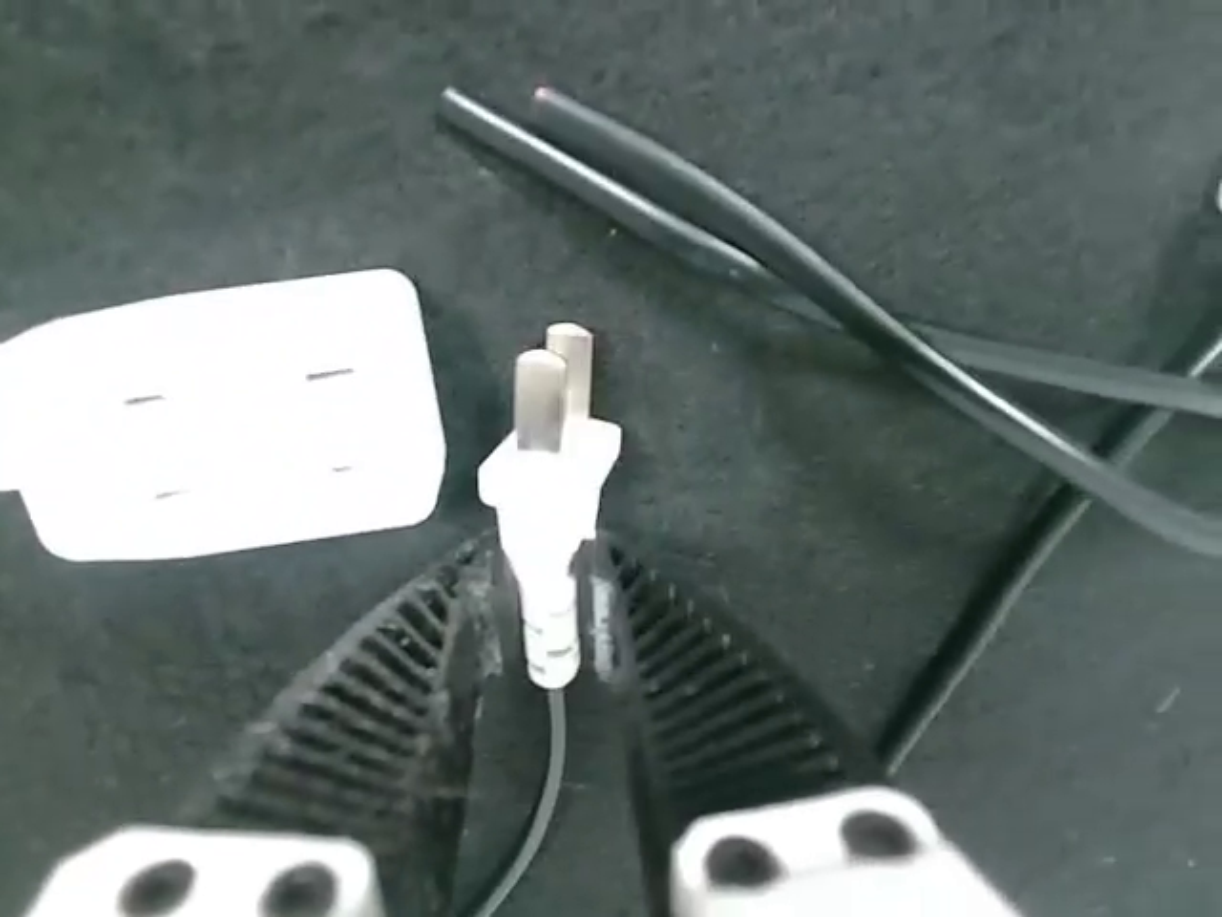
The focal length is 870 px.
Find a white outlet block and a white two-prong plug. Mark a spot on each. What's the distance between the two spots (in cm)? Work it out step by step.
White outlet block: pixel (222, 413), depth ≈ 10.2 cm
White two-prong plug: pixel (548, 499), depth ≈ 11.3 cm
Offset across the image ≈ 3.9 cm
Depth offset = 11.3 - 10.2 = 1.1 cm
Distance = √(offset across the image² + depth offset²) = √(3.9² + 1.1²) = 4.1 cm
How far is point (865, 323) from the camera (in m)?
0.112
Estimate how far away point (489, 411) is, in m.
0.124
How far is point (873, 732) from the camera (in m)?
0.154
